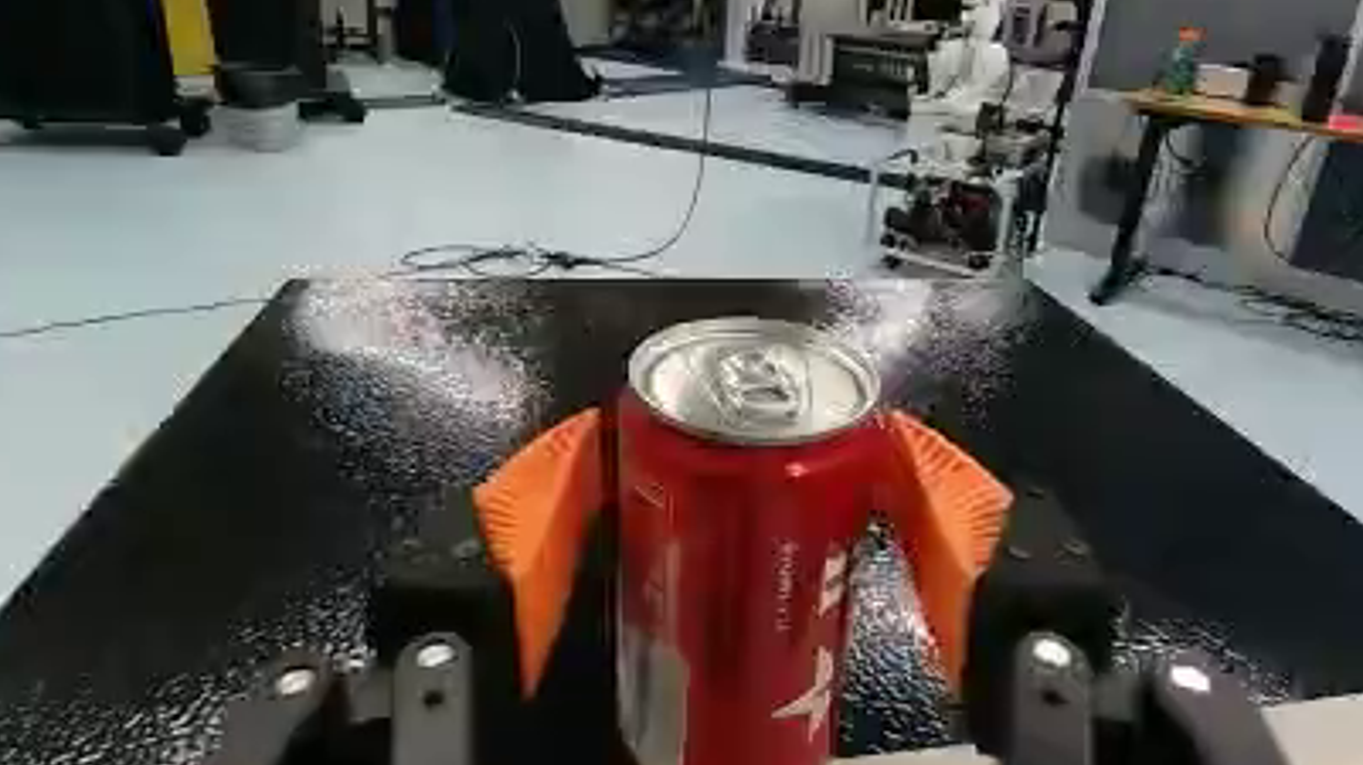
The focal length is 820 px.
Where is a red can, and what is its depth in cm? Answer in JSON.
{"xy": [752, 433], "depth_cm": 15.3}
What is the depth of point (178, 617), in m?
0.25
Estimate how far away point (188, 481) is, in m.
0.31
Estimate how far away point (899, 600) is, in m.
0.28
